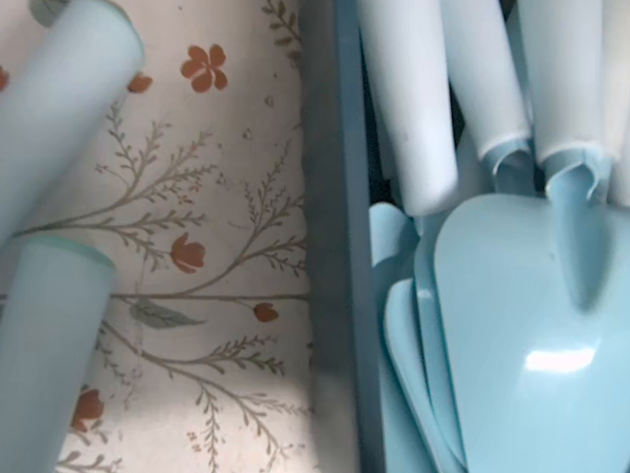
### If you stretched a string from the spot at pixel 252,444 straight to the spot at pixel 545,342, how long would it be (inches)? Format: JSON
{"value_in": 3.5}

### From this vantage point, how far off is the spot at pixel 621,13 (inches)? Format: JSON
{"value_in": 6.8}

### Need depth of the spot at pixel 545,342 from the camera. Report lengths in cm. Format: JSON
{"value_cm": 14.0}

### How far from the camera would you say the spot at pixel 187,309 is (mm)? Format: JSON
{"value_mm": 161}

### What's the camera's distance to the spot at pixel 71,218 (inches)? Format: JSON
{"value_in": 6.0}

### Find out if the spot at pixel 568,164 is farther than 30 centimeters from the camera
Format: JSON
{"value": false}

